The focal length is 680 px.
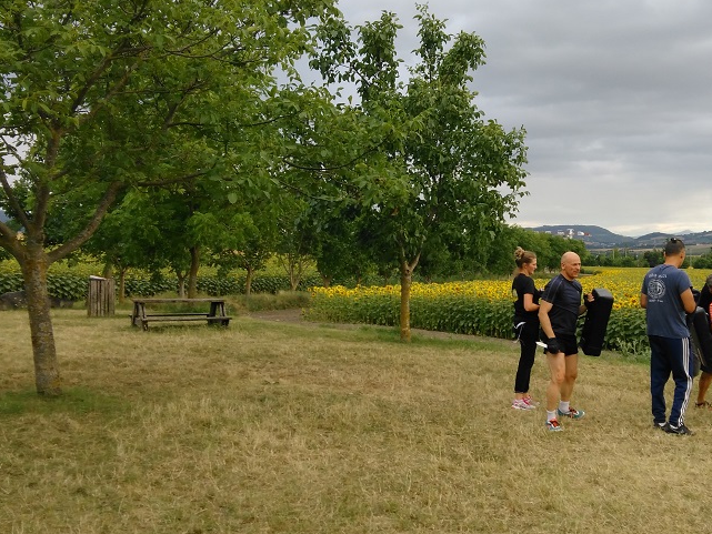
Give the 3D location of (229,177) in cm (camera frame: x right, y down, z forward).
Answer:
(-131, -94, 735)

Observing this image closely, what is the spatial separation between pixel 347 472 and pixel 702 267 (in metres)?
54.3

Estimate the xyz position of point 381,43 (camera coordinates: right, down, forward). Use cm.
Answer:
(56, -468, 1440)

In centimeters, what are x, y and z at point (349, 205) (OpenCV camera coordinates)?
(-12, -128, 1441)

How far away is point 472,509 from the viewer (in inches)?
194

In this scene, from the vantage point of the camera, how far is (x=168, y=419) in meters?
7.59

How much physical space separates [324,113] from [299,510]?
5.17m

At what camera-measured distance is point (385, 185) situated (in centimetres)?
801

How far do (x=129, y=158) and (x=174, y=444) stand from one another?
323cm

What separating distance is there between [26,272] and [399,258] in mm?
8333

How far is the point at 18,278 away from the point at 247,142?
22.6 meters

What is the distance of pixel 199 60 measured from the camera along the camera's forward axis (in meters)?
7.57

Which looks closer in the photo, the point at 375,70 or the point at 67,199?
the point at 67,199

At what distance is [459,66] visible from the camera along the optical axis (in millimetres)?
14720

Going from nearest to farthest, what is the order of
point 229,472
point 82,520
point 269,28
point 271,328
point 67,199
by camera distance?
1. point 82,520
2. point 229,472
3. point 269,28
4. point 67,199
5. point 271,328

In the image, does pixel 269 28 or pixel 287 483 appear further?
pixel 269 28

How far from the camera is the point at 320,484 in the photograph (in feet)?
18.2

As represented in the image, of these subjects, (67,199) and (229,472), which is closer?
(229,472)

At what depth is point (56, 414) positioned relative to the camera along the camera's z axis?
769 cm

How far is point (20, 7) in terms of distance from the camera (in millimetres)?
7172

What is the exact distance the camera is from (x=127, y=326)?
679 inches

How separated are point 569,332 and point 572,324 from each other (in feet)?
0.31

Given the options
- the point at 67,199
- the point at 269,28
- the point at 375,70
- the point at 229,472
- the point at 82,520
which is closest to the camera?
the point at 82,520
